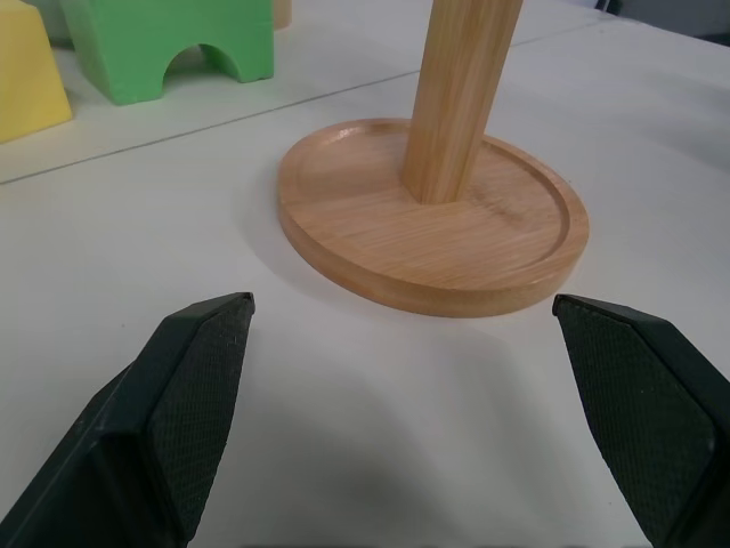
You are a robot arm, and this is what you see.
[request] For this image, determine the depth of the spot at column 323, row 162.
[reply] approximately 7.5 in
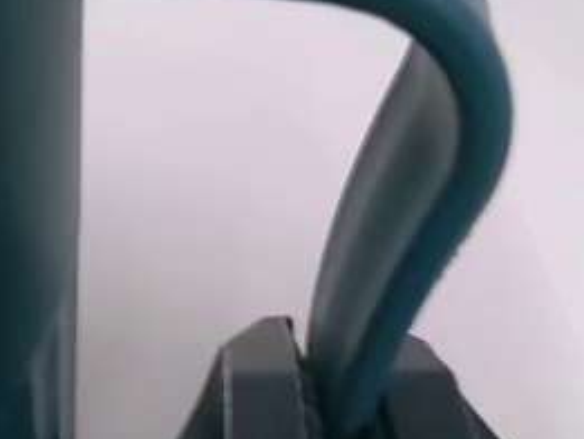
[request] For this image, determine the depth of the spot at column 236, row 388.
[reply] approximately 2.8 in
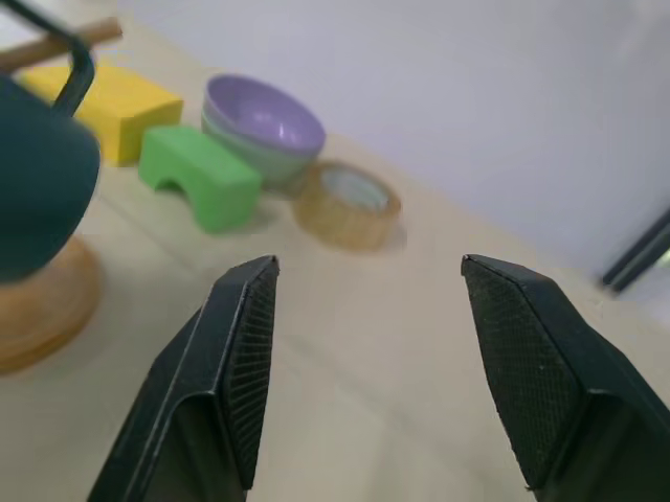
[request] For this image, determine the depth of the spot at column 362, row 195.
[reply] approximately 17.4 in
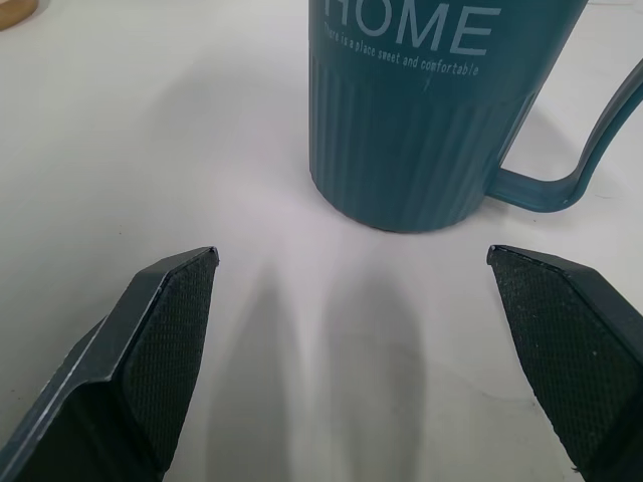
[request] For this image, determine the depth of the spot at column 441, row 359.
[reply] approximately 4.5 in
